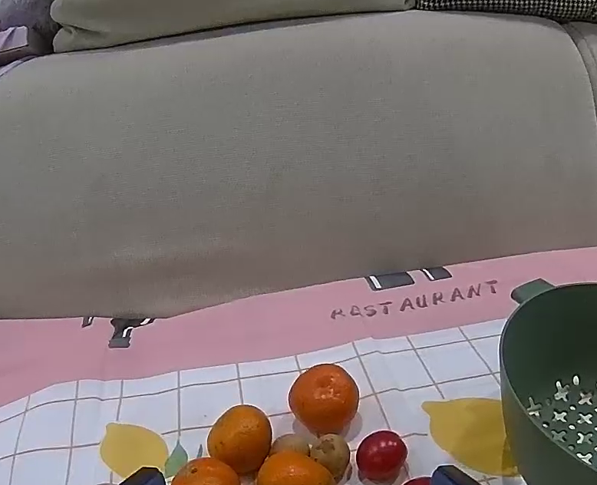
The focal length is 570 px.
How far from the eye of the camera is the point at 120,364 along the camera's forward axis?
18.46 inches

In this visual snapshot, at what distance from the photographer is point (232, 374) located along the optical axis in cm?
45.3

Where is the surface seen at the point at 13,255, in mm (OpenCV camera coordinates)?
(-303, 4, 559)

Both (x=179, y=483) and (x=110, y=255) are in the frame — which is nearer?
(x=179, y=483)

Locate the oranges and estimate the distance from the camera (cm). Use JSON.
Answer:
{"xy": [323, 398], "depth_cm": 36.8}

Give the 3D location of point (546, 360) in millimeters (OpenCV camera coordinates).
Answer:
(179, 79, 378)

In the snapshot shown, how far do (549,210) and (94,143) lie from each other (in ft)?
1.638

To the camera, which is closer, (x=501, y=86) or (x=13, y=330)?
(x=13, y=330)

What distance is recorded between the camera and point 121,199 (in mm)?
565

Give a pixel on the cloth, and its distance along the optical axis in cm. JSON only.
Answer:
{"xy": [3, 443], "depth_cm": 39.6}

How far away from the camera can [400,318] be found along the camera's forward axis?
1.666ft

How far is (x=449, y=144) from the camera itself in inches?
23.40

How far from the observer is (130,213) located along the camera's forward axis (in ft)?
1.860

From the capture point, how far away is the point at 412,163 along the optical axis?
1.939ft

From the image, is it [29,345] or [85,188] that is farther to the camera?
[85,188]

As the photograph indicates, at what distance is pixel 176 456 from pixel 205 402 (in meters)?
0.058

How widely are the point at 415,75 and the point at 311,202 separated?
0.181 m

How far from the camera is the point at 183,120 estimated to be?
57.0 centimetres

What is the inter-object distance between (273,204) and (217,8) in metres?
0.231
